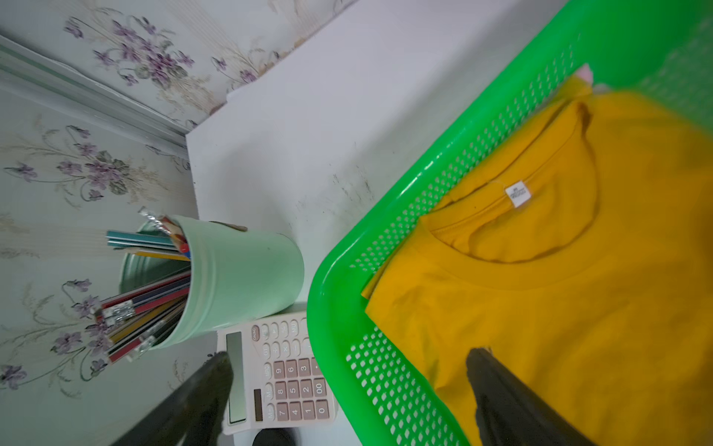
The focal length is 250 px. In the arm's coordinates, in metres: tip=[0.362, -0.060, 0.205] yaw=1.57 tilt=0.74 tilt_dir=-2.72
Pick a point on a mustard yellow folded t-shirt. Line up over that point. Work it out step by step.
Mustard yellow folded t-shirt: pixel (559, 309)
Going straight down, the gripper lands at: (410, 306)
Gap right in the picture ≈ 0.116 m
Gap up in the picture ≈ 0.004 m
Picture right, in the arm's axes = (cos(yaw), sin(yaw)) = (cos(1.57), sin(1.57)) = (0.001, 1.000)
Picture up, in the arm's axes = (-sin(yaw), cos(yaw)) = (-1.000, 0.001)
Move = gap right × picture right + gap up × picture up = 0.116 × (0.001, 1.000) + 0.004 × (-1.000, 0.001) = (-0.004, 0.116) m
New position = tip + move = (0.362, -0.060) + (-0.004, 0.116) = (0.358, 0.056) m
Distance to move = √((-0.004)² + 0.116²) = 0.116 m
Already lined up (within 0.02 m)? 0.116 ≥ 0.02, so no
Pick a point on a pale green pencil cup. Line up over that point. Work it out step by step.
Pale green pencil cup: pixel (238, 278)
Going straight down, the gripper lands at: (410, 306)
Gap right in the picture ≈ -0.151 m
Gap up in the picture ≈ 0.026 m
Picture right, in the arm's axes = (cos(yaw), sin(yaw)) = (cos(1.57), sin(1.57)) = (0.001, 1.000)
Picture up, in the arm's axes = (-sin(yaw), cos(yaw)) = (-1.000, 0.001)
Move = gap right × picture right + gap up × picture up = -0.151 × (0.001, 1.000) + 0.026 × (-1.000, 0.001) = (-0.026, -0.151) m
New position = tip + move = (0.362, -0.060) + (-0.026, -0.151) = (0.336, -0.211) m
Distance to move = √((-0.026)² + (-0.151)²) = 0.153 m
Already lined up (within 0.02 m)? 0.153 ≥ 0.02, so no
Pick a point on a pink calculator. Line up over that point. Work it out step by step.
Pink calculator: pixel (289, 378)
Going straight down, the gripper lands at: (410, 306)
Gap right in the picture ≈ -0.151 m
Gap up in the picture ≈ -0.087 m
Picture right, in the arm's axes = (cos(yaw), sin(yaw)) = (cos(1.57), sin(1.57)) = (0.001, 1.000)
Picture up, in the arm's axes = (-sin(yaw), cos(yaw)) = (-1.000, 0.001)
Move = gap right × picture right + gap up × picture up = -0.151 × (0.001, 1.000) + (-0.087) × (-1.000, 0.001) = (0.087, -0.151) m
New position = tip + move = (0.362, -0.060) + (0.087, -0.151) = (0.449, -0.211) m
Distance to move = √(0.087² + (-0.151)²) = 0.174 m
Already lined up (within 0.02 m)? 0.174 ≥ 0.02, so no
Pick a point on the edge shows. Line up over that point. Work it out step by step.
Edge shows: pixel (585, 73)
Going straight down, the gripper lands at: (410, 306)
Gap right in the picture ≈ 0.152 m
Gap up in the picture ≈ 0.179 m
Picture right, in the arm's axes = (cos(yaw), sin(yaw)) = (cos(1.57), sin(1.57)) = (0.001, 1.000)
Picture up, in the arm's axes = (-sin(yaw), cos(yaw)) = (-1.000, 0.001)
Move = gap right × picture right + gap up × picture up = 0.152 × (0.001, 1.000) + 0.179 × (-1.000, 0.001) = (-0.179, 0.152) m
New position = tip + move = (0.362, -0.060) + (-0.179, 0.152) = (0.183, 0.092) m
Distance to move = √((-0.179)² + 0.152²) = 0.235 m
Already lined up (within 0.02 m)? 0.235 ≥ 0.02, so no
